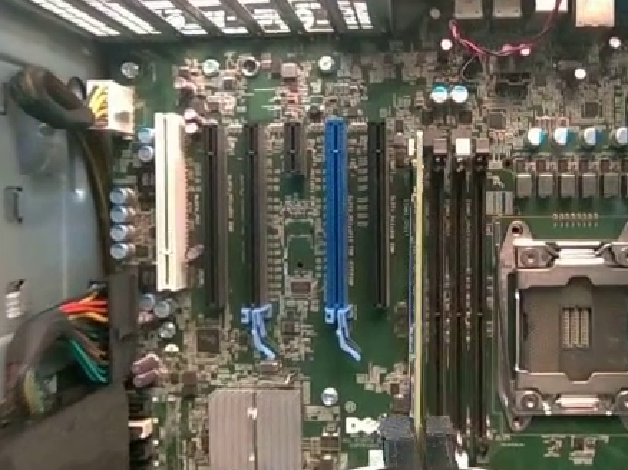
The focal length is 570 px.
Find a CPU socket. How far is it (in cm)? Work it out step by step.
Location: (574, 310)
Edges: (577, 241), (577, 414)
Apparent span = 414 - 241 = 173 px
Real span ≈ 8.4 cm
Depth = focal length · real span / apparent span = 570 · 8.4 / 173 = 27.7 cm
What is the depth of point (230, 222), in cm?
28.5
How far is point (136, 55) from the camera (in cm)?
28.5
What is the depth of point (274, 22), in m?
0.261
